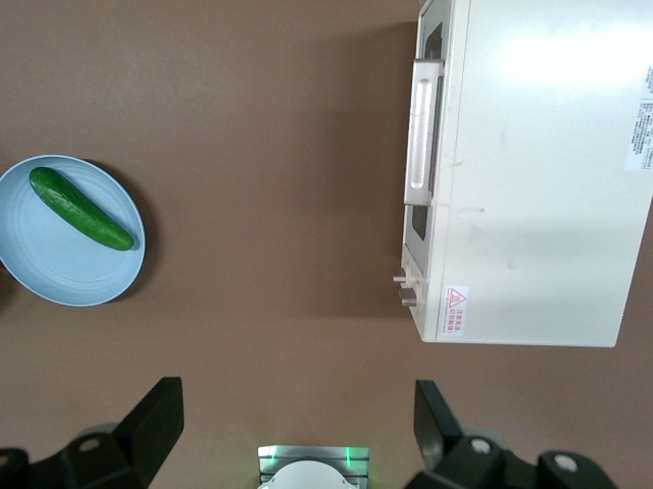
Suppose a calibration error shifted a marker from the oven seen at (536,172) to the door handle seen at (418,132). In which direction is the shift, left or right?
left
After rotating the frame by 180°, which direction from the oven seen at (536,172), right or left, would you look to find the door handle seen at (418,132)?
right
